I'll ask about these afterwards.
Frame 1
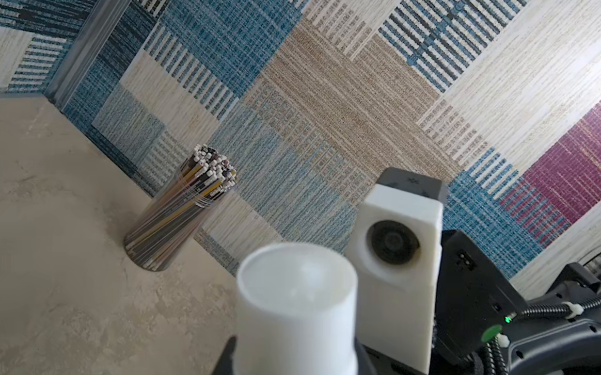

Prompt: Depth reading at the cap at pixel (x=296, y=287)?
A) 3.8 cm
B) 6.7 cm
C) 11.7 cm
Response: B

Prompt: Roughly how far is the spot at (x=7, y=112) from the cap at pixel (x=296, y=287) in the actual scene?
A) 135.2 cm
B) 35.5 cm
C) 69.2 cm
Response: C

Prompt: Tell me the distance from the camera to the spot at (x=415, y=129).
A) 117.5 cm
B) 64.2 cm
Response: B

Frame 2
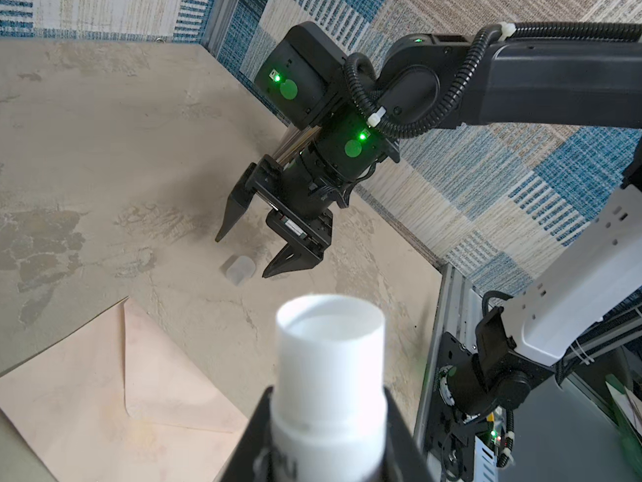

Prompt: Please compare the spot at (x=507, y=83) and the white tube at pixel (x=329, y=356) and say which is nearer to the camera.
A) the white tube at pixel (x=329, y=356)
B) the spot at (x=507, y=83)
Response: A

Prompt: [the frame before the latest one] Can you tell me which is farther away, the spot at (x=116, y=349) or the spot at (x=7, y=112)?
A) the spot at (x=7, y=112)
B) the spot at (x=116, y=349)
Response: A

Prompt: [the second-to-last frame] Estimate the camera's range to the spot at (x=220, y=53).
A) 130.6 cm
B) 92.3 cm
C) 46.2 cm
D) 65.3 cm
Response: D

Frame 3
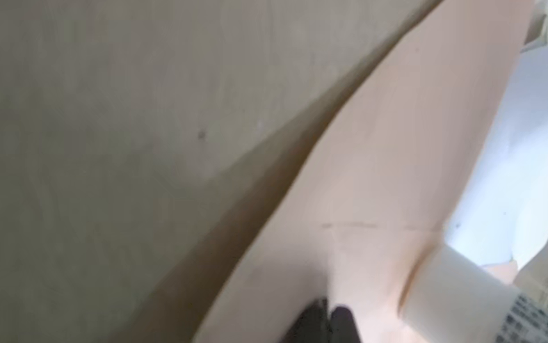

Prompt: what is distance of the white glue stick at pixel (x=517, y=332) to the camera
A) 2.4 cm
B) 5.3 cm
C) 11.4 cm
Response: C

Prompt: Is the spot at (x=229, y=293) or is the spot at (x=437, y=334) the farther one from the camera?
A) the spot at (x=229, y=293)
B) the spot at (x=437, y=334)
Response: B

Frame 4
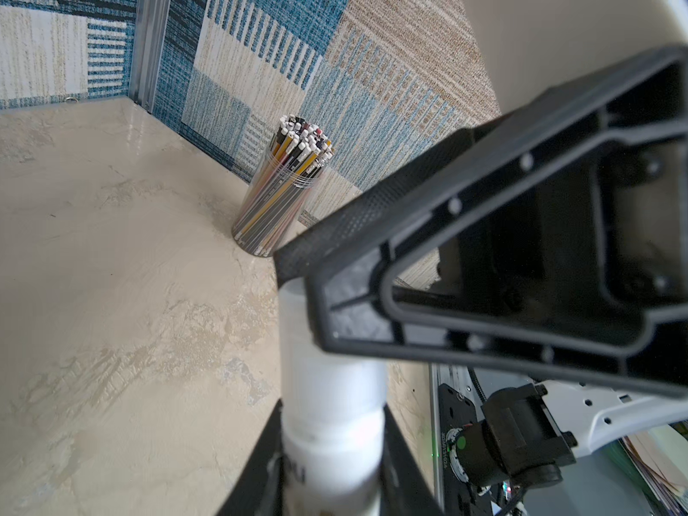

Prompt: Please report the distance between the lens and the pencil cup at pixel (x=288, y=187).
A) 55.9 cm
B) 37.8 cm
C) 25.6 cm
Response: B

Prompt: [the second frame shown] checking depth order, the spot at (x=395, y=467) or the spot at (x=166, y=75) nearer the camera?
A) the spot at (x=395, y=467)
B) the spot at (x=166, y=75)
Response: A

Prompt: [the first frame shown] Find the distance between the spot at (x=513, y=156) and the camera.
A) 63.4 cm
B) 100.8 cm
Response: A

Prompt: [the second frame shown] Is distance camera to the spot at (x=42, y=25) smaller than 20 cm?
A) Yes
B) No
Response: B

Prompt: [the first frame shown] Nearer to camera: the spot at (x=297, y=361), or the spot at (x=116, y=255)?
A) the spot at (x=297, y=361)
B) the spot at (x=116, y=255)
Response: A

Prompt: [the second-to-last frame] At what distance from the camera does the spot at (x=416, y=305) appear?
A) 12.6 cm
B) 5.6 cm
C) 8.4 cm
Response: A

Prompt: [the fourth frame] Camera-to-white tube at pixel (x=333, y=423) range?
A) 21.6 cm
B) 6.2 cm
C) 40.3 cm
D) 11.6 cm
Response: B

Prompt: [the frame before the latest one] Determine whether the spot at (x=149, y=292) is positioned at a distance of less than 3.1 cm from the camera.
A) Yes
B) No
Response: B

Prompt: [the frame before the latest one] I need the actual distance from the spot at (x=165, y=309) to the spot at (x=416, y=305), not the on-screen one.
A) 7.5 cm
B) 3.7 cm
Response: A

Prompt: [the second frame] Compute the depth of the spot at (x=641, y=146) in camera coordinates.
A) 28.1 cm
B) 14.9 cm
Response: A

